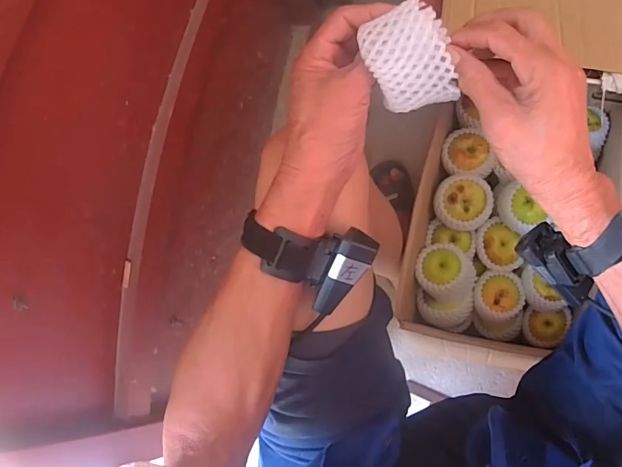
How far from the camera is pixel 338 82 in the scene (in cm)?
30.5

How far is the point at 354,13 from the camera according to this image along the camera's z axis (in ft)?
1.006

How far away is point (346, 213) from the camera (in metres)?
0.385

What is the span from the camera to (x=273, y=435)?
17.18 inches

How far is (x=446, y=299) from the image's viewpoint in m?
0.625

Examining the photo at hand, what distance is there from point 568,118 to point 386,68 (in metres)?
0.125

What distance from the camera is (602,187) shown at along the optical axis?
26.3cm

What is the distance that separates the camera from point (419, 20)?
10.60 inches

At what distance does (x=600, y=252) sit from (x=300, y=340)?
25.4cm

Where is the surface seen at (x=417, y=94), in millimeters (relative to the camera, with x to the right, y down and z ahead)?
(70, -96, 298)

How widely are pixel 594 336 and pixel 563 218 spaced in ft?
0.527

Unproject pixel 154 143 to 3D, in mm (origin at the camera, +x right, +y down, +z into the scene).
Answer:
(-216, -123, 589)

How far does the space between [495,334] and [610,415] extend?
356 mm

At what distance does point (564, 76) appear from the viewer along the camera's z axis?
0.240 m

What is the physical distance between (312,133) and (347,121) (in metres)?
0.026

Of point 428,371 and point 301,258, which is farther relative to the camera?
point 428,371

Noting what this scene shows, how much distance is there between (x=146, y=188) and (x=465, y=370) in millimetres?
613

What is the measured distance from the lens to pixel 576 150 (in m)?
0.252

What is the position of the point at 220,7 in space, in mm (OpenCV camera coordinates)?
(-157, -358, 658)
